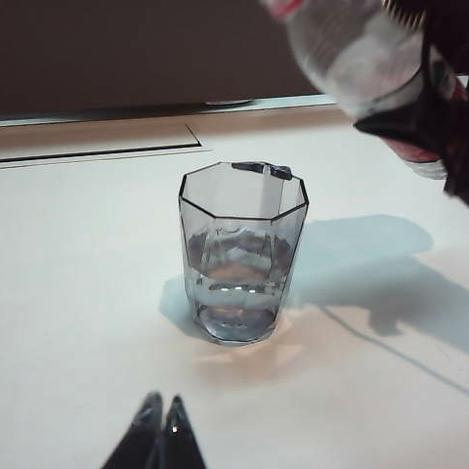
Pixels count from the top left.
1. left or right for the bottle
Right, I think.
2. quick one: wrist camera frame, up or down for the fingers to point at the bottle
The answer is up.
